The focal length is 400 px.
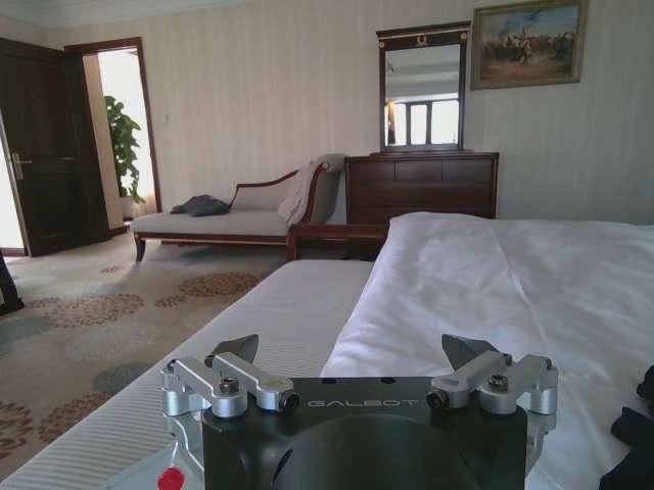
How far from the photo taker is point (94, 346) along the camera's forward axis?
1917 millimetres

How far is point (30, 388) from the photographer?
157.0 centimetres

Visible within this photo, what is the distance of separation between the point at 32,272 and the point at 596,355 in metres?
3.79

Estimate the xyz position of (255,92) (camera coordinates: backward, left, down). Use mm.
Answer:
(-3573, 653, -1408)

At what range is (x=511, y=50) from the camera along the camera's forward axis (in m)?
3.01

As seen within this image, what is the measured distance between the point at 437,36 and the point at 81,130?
3.46 meters

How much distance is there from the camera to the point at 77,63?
392.5 cm

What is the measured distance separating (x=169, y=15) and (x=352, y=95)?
184.4cm

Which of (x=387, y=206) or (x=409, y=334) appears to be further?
(x=387, y=206)

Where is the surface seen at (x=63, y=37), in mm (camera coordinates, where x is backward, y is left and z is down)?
(-3914, 2602, -2094)

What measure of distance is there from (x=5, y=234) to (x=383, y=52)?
3715 millimetres

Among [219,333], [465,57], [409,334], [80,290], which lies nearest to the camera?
[409,334]

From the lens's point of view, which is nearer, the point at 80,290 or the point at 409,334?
the point at 409,334

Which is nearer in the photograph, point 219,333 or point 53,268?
point 219,333

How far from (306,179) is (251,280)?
2.750ft

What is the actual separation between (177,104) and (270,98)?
93.6cm

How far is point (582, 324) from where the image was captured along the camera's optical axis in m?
0.63

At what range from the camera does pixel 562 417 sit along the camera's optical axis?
412mm

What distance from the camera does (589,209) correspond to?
313.3cm

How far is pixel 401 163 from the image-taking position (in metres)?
2.99

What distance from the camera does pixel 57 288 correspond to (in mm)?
2775

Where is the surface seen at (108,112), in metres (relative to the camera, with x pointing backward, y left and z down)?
(-4.331, 2.389, -1.495)

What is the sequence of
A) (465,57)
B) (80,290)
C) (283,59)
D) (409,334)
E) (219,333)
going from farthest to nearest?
(283,59) → (465,57) → (80,290) → (219,333) → (409,334)
